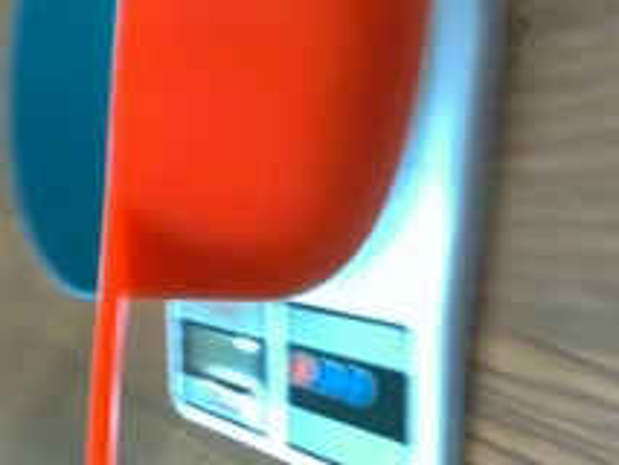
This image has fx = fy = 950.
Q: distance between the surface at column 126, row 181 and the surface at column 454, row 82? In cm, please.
21.4 cm
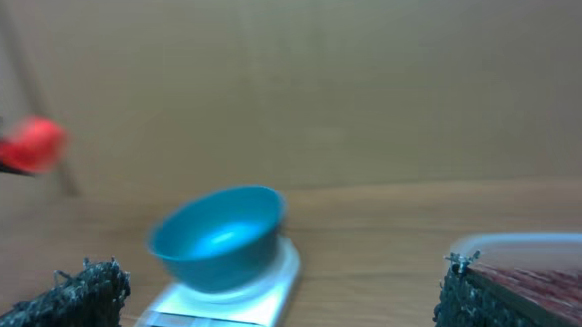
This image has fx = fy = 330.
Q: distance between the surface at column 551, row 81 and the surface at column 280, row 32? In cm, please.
44.1 cm
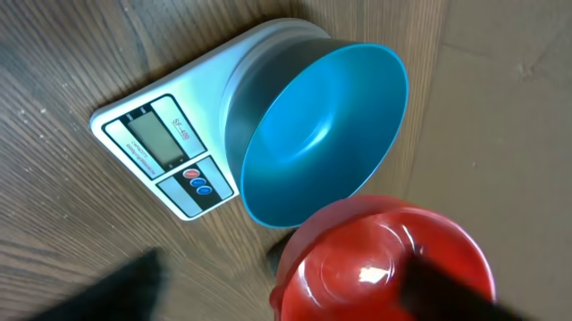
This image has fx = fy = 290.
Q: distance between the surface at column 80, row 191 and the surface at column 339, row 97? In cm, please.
24.3 cm
